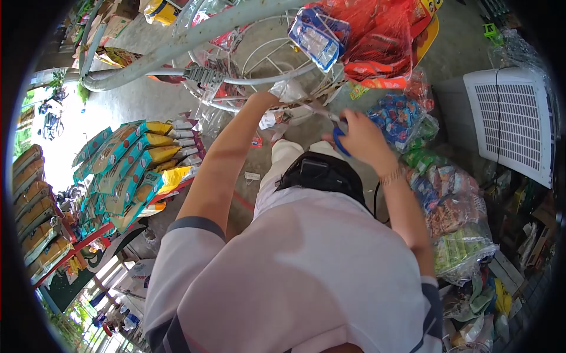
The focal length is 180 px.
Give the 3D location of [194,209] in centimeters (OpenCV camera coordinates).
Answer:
(-12.8, 3.8, 21.6)

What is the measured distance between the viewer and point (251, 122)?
343mm

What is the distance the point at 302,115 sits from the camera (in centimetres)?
77.6

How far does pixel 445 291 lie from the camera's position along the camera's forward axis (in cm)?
64.3

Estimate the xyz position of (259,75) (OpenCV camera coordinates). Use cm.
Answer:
(-22.9, -75.2, 113.1)

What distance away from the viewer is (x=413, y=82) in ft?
2.870

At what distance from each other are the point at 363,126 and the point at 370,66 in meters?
0.115

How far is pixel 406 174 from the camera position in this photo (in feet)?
3.640

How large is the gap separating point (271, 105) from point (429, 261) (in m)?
0.486

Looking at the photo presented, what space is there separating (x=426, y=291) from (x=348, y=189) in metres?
0.266

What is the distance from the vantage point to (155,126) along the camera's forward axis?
65.4 centimetres

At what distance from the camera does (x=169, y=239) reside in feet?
0.555

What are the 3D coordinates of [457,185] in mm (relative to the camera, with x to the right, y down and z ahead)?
(903, 30, 670)

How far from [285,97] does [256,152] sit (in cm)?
49.8

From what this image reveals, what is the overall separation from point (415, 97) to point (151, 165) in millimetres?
1560

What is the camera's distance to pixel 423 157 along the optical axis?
3.222ft

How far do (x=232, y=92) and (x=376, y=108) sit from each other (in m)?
0.961

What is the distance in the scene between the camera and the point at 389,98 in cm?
103.4

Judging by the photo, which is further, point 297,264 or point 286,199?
point 286,199
